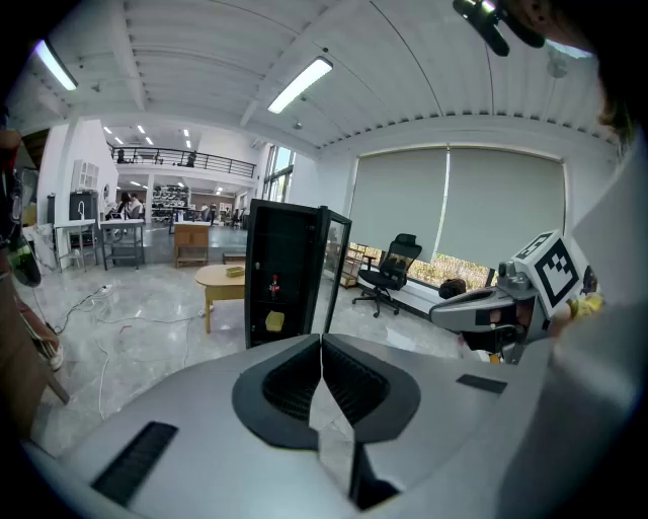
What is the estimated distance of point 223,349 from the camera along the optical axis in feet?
3.044

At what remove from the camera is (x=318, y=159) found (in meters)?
3.308

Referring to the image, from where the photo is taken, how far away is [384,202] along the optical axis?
2398 millimetres

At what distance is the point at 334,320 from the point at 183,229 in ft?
8.624

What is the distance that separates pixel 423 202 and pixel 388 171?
2.730 ft

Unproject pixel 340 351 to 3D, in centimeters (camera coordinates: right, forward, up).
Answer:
(1.1, 8.4, -5.5)

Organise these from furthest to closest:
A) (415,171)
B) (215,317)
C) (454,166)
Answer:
(415,171)
(454,166)
(215,317)

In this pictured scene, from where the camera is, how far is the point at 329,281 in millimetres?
1022

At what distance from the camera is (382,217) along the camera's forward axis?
96.11 inches

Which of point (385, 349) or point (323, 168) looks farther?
point (323, 168)

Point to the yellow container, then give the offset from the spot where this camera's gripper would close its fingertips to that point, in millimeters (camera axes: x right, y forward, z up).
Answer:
(275, 320), offset (-328, 870, -361)

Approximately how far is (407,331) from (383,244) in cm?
141.3

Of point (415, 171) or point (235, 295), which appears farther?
point (415, 171)

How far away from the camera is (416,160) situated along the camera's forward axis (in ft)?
6.334

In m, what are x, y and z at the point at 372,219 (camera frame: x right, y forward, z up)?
(0.869, 2.577, 0.721)

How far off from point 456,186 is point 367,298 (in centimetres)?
207.2

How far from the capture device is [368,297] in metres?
2.164

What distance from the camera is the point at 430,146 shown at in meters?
1.717
